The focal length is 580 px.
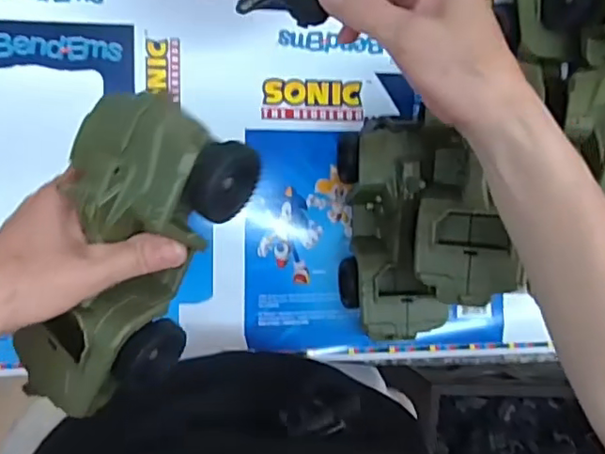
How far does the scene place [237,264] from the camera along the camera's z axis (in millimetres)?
523

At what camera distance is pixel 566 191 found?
0.299 meters

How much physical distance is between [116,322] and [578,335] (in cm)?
24.8

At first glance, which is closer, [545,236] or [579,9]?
[545,236]

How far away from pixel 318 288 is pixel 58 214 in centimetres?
29.4

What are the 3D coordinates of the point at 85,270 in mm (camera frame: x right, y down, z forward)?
(-111, 22, 282)

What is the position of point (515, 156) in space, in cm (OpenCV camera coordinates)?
(10.6, -3.6, 30.3)

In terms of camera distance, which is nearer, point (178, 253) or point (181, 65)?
point (178, 253)

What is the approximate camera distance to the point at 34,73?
47.3cm

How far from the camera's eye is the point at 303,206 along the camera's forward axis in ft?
1.750

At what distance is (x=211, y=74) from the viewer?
50.9 centimetres

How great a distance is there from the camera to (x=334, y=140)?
21.11 inches

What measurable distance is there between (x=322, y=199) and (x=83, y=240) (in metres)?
0.279

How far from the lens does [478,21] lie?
11.33 inches

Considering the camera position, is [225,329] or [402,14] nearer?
[402,14]

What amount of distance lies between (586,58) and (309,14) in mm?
276

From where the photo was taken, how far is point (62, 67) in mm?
478

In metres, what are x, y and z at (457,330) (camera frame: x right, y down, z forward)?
(0.146, 0.099, 0.574)

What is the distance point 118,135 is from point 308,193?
0.888ft

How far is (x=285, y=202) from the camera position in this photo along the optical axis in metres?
0.528
